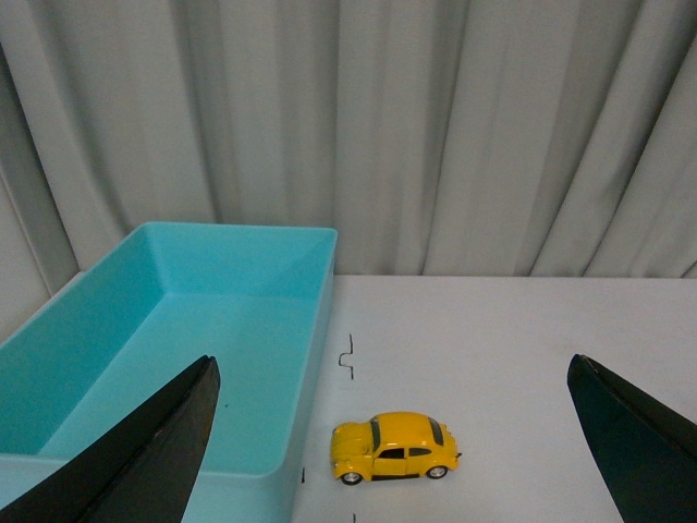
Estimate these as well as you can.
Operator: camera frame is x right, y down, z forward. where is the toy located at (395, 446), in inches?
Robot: (1.5, 5.5, 13.3)
